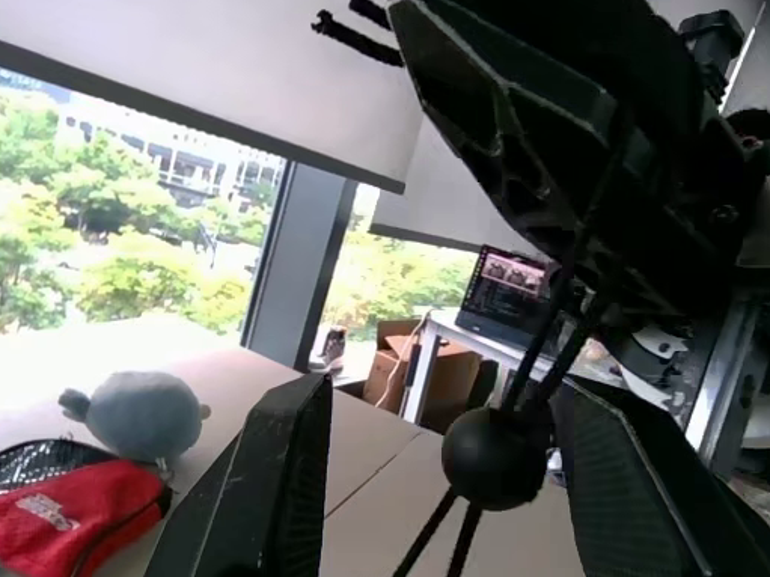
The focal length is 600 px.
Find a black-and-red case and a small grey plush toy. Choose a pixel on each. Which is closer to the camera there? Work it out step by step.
Black-and-red case: at (5, 532), depth ≈ 29.6 cm
Small grey plush toy: at (133, 416), depth ≈ 41.4 cm
Depths: 29.6 < 41.4
Closer to the camera: black-and-red case
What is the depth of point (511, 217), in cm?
11.7
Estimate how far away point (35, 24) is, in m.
0.641
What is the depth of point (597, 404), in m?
0.086
